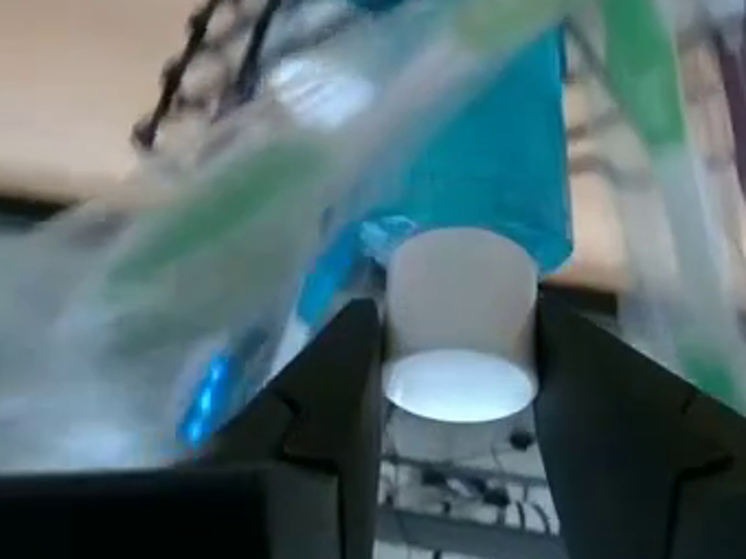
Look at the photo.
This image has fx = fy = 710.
true width of the white cap at <461, 275>:
1.9 cm.
the white cap at <461, 275> actual length:
2.6 cm.
